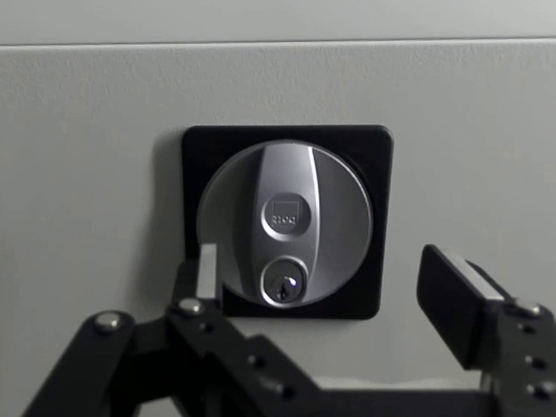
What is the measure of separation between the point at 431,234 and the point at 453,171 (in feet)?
0.100

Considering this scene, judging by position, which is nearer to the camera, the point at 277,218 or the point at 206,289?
the point at 206,289

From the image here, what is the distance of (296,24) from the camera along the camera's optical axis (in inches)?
9.54

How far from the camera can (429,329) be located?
0.809 ft

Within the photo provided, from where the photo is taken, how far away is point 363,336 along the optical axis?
24.6cm

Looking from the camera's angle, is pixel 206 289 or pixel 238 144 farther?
pixel 238 144

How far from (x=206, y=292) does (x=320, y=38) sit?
161mm

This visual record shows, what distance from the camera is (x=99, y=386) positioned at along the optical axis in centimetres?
9.0

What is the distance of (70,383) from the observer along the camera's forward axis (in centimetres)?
9.0

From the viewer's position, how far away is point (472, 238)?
0.240m

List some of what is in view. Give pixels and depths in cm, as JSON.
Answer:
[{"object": "raised ridge", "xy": [287, 167], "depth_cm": 21.7}, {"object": "keyhole", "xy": [285, 291], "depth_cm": 22.2}, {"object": "black plate", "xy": [362, 299], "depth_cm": 23.9}, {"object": "round knob", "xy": [287, 220], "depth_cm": 21.8}]

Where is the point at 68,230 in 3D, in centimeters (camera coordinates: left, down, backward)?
(10.3, 1.1, -23.3)

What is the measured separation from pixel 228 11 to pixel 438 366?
202 millimetres

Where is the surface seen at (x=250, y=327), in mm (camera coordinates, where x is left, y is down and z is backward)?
(14, 58, -241)

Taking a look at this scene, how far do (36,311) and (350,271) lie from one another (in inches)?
6.18

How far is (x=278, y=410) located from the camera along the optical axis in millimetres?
80

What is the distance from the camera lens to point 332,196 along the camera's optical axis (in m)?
0.222
